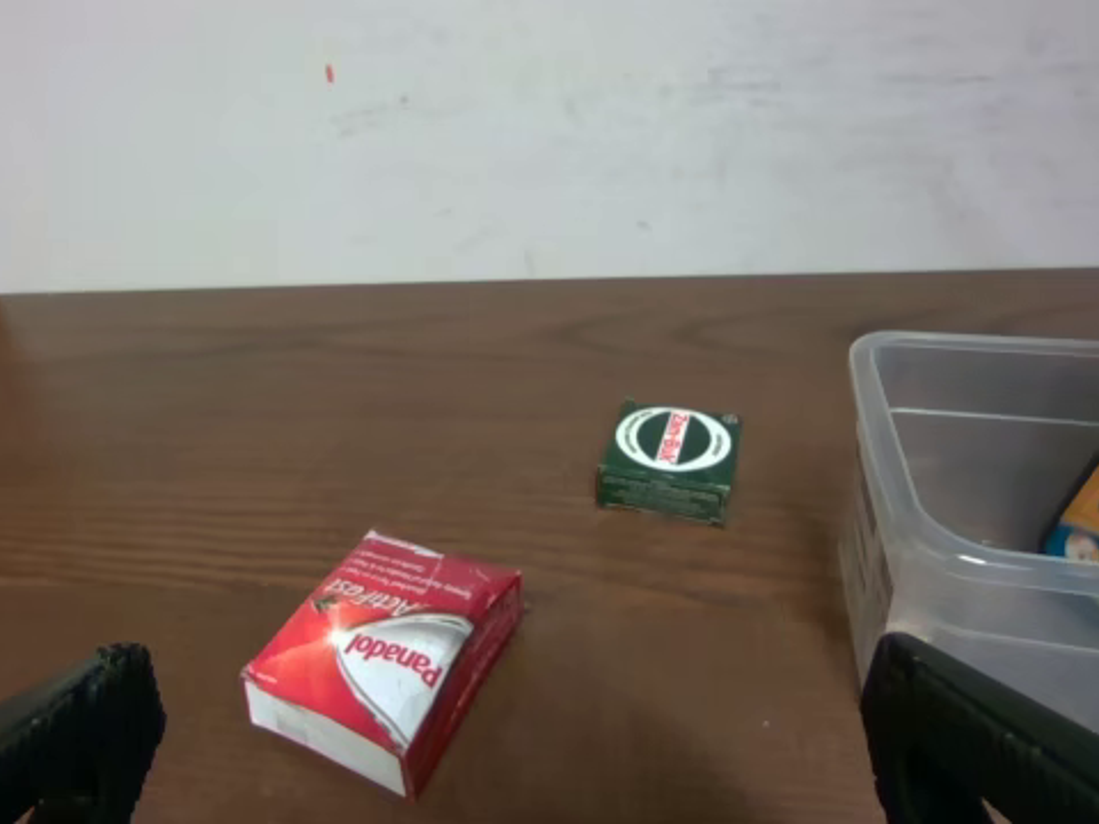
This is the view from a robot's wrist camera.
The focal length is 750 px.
1. Does the red Panadol box fit in 10 cm of space side to side? Yes or no?
Yes
2. What depth would a depth sensor at the camera report for the round label @ column 674, row 438? Tell me briefly.
Roughly 36.9 cm.
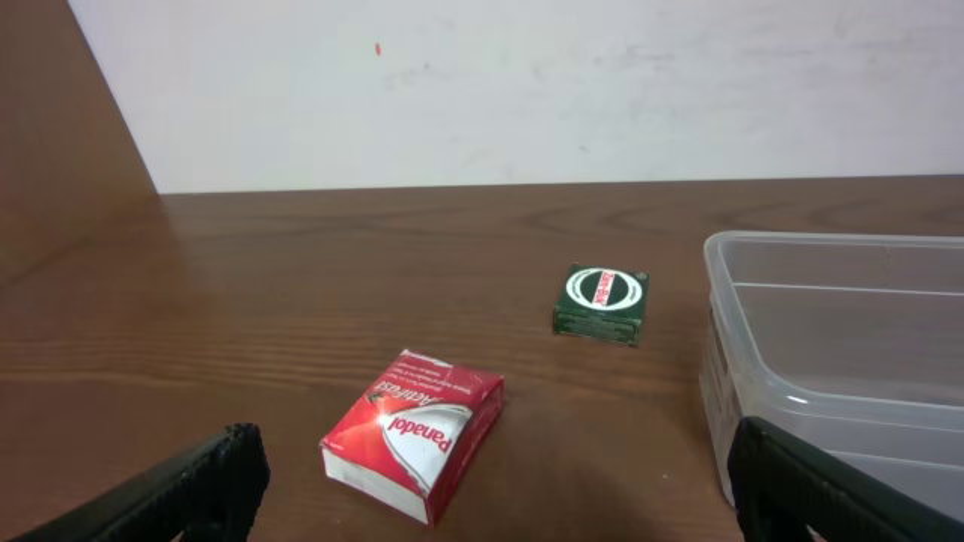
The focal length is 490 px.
3. Does the small green box @ column 600, row 307 fit in 10 cm of space side to side? Yes or no?
Yes
4. What depth would a depth sensor at the camera report for the small green box @ column 600, row 307? Tell me briefly.
Roughly 35.1 cm.
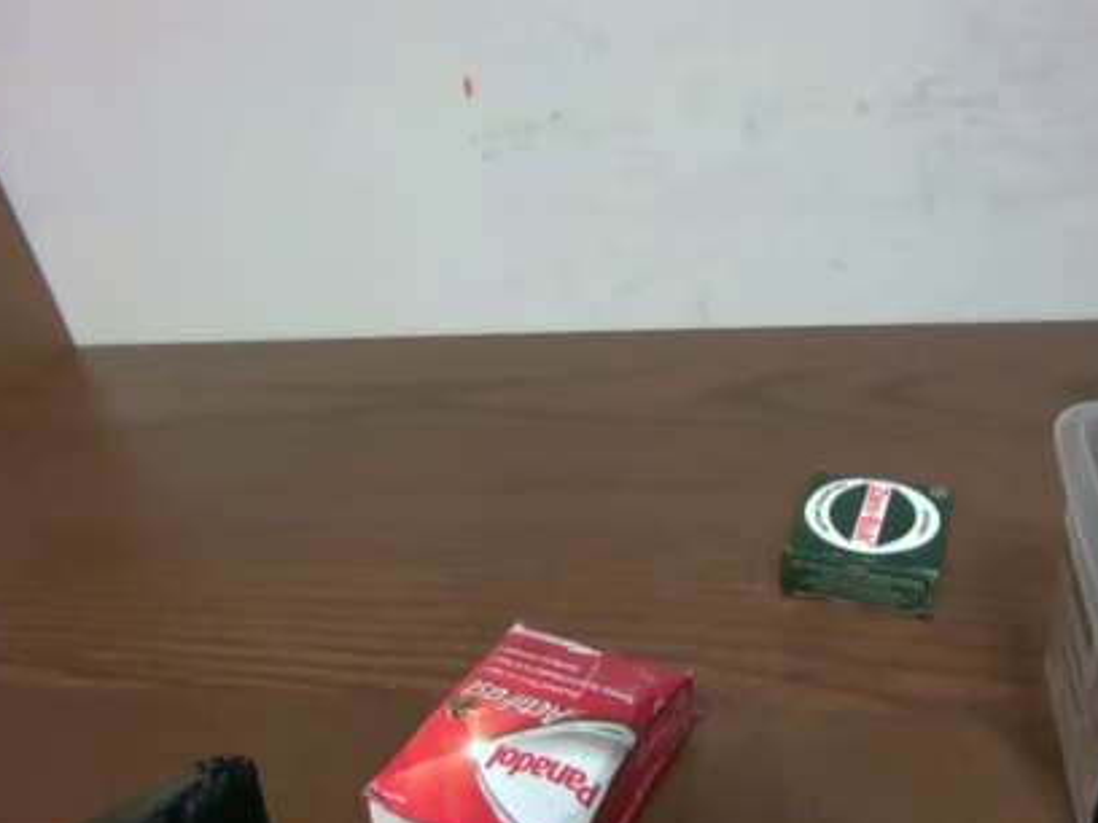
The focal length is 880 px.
5. What depth would a depth sensor at the camera report for the red Panadol box @ column 512, row 789? Tell me briefly.
Roughly 25.3 cm.
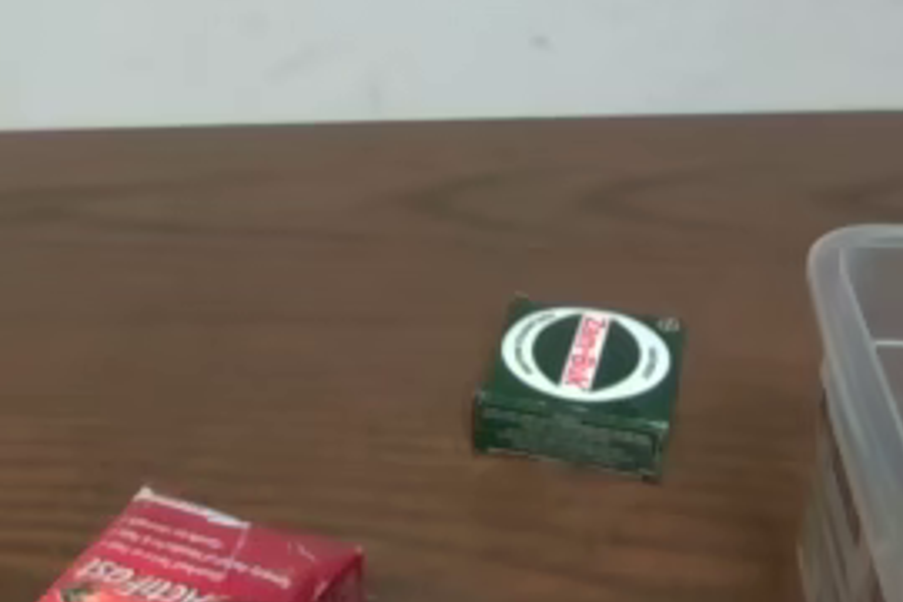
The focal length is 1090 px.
6. What depth would a depth sensor at the camera report for the small green box? Tell me briefly.
Roughly 35.1 cm.
